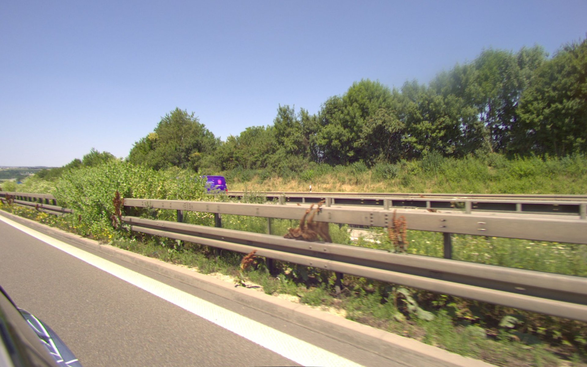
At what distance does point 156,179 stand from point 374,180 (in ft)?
77.1

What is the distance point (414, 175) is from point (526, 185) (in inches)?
320

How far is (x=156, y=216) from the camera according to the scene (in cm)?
910

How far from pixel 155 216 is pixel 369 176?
24.4m

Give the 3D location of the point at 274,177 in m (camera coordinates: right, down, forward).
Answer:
(-1.79, -0.55, 38.53)

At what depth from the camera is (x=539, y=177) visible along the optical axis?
20717 mm

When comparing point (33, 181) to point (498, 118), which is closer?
point (33, 181)

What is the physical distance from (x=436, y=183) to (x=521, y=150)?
22.7 ft

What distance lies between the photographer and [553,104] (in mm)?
20795

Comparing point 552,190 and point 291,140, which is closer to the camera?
point 552,190

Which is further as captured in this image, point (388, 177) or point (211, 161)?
point (211, 161)

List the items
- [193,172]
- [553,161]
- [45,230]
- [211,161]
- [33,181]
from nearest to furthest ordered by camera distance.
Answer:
[193,172] < [45,230] < [33,181] < [553,161] < [211,161]

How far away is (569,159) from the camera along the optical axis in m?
20.8

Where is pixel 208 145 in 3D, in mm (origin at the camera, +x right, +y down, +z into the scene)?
(-15898, -7185, 60210)

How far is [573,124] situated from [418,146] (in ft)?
34.4

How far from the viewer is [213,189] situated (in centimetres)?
903

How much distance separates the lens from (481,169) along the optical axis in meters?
23.4

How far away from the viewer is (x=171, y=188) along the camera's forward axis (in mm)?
9442

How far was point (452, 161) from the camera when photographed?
2664 centimetres

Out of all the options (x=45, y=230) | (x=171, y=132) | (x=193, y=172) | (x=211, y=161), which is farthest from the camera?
(x=171, y=132)

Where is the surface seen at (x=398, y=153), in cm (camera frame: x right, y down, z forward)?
(1074, -271, 2995)

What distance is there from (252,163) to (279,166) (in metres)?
6.33

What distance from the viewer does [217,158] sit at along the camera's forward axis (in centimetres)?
4817
